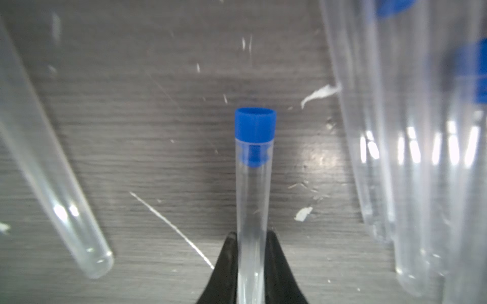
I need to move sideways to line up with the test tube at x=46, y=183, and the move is 11.2 cm left.
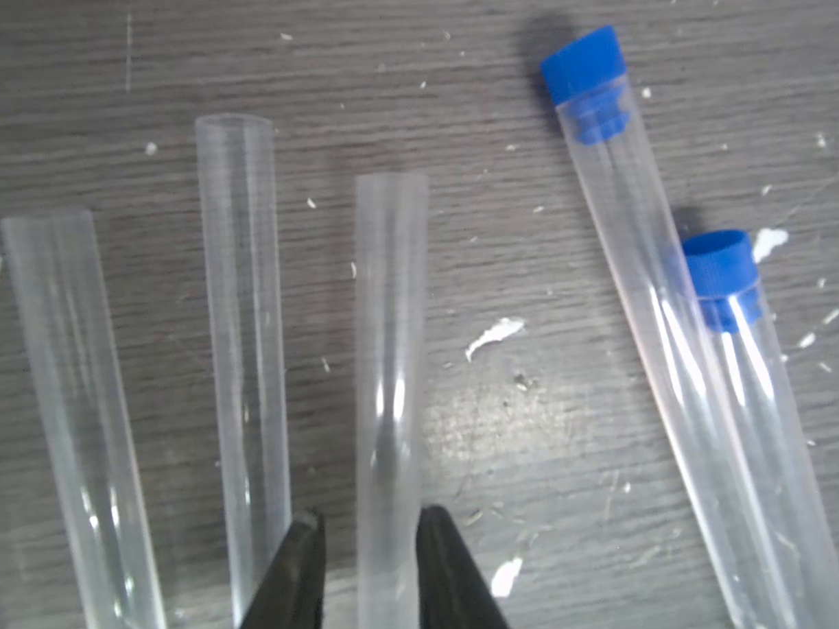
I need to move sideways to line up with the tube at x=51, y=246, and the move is 6.6 cm left.
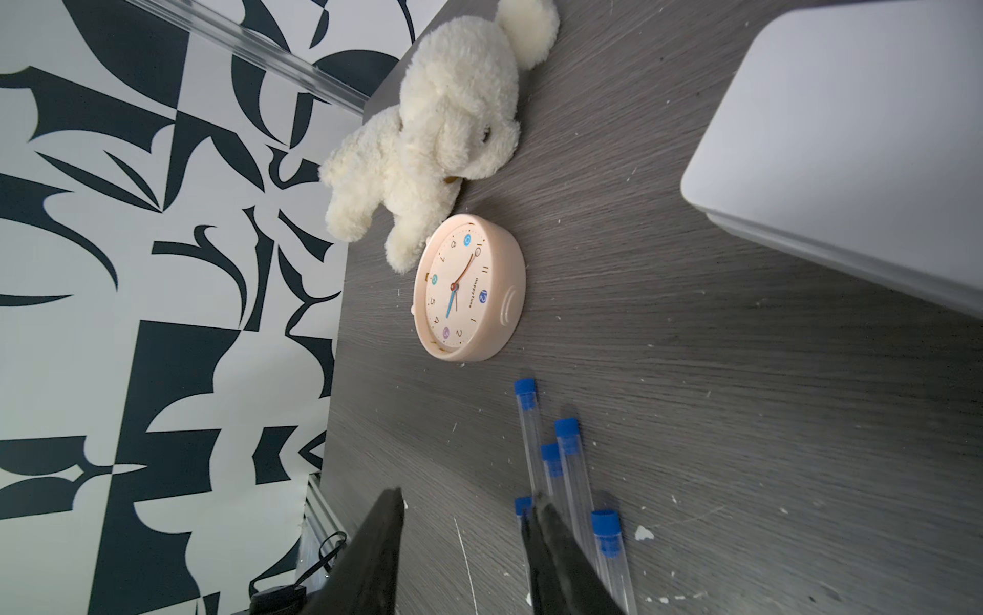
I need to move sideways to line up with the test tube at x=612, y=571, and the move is 7.8 cm right.
